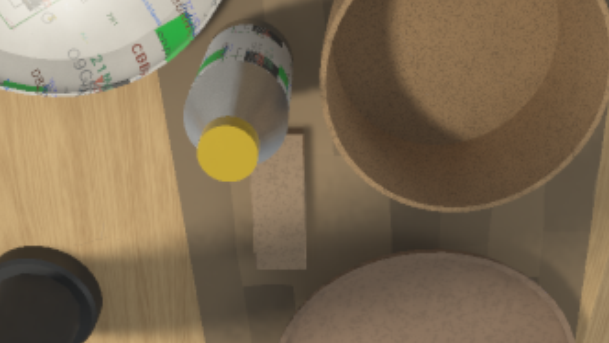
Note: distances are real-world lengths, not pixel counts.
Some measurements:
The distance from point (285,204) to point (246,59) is 15 cm.
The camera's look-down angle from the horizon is 65°.
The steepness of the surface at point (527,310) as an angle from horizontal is 21°.
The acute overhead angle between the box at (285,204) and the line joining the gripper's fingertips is 89°.
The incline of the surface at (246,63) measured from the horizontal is 89°.
